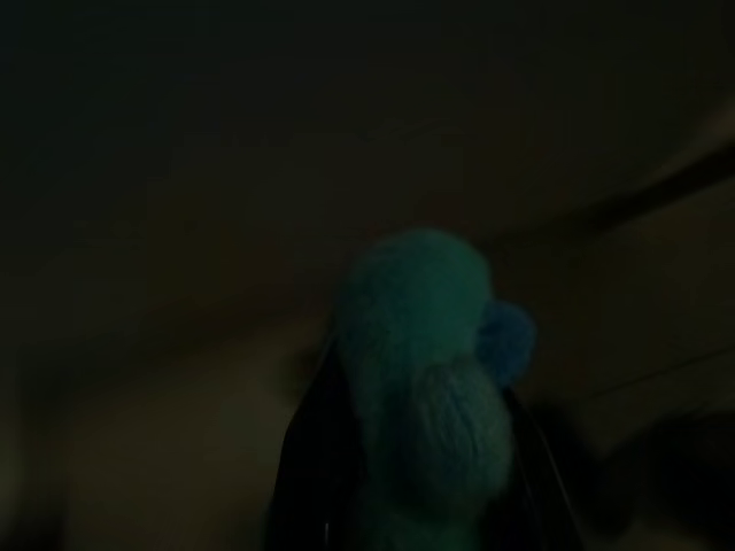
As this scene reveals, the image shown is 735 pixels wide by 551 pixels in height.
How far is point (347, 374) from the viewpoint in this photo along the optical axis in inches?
2.92

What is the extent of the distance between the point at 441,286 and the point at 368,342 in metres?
0.015

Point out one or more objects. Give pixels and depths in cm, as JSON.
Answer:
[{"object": "teal fuzzy keychain", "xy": [418, 378], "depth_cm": 6.5}]

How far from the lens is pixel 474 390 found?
6.4 cm

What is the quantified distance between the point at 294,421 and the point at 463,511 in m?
0.029

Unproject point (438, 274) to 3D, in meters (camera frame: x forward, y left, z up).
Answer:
(0.077, -0.012, 0.000)

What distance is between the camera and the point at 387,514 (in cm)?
6.6

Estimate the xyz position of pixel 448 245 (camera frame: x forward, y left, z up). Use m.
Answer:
(0.085, -0.015, 0.006)

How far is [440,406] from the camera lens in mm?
62

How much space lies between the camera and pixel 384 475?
6.7 centimetres

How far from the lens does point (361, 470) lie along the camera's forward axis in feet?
0.229

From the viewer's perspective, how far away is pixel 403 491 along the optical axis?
0.213ft

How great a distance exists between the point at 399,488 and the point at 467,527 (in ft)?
0.035

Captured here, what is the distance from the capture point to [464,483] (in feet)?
0.196
